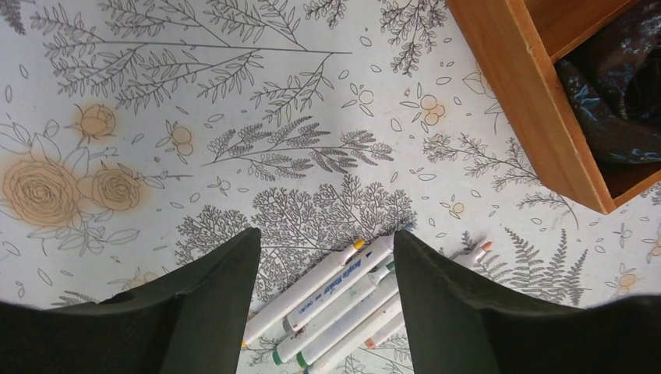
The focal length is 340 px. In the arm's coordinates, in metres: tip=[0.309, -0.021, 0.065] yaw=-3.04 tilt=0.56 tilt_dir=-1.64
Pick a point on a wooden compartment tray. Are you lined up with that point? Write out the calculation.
Wooden compartment tray: pixel (521, 33)
Where the gripper would land: (317, 191)
Error right in the image ~ 0.084 m
Error up in the image ~ 0.084 m
Image right, in the arm's axes = (cos(yaw), sin(yaw)) = (cos(-3.04), sin(-3.04)) = (-0.995, -0.101)
Image up, in the arm's axes = (-sin(yaw), cos(yaw)) = (0.101, -0.995)
Move = error right * image right + error up * image up = 0.084 * (-0.995, -0.101) + 0.084 * (0.101, -0.995) = (-0.075, -0.092) m
Target = tip + move = (0.309, -0.021) + (-0.075, -0.092) = (0.234, -0.113) m
Distance to move = sqrt((-0.075)**2 + (-0.092)**2) = 0.119 m
Lined up (within 0.02 m)? 0.119 >= 0.02, so no
